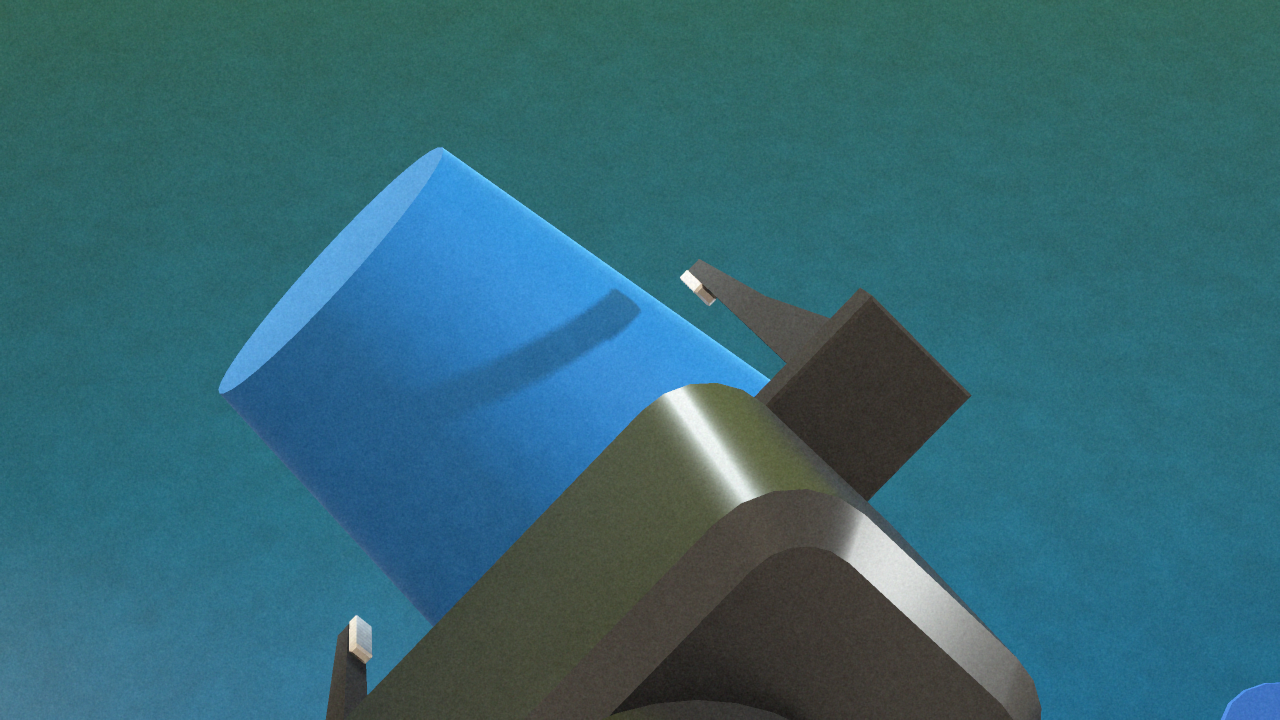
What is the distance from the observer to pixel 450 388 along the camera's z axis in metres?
0.277

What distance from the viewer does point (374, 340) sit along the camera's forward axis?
0.901 ft

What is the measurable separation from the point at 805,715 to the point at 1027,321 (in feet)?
7.165

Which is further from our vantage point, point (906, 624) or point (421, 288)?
point (421, 288)

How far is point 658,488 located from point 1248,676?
1782 millimetres

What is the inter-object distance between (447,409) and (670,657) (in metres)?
0.130

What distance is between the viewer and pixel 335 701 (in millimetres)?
275

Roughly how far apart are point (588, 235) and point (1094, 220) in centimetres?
78.7

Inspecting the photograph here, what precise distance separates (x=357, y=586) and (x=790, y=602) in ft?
5.814

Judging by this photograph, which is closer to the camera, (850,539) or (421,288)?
(850,539)

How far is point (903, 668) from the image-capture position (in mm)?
159

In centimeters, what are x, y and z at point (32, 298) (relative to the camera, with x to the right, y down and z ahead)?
(-87.8, -8.9, 229.3)

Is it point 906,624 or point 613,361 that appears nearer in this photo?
point 906,624

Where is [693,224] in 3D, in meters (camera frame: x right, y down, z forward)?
(0.083, -0.209, 2.450)

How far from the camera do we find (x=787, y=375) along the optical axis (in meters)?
0.205

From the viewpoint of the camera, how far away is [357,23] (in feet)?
9.628

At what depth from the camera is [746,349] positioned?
7.279 feet

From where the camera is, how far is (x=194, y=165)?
8.413ft

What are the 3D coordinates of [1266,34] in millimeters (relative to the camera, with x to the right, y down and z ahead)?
(1158, -602, 2933)

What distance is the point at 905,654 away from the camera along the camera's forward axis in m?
0.158
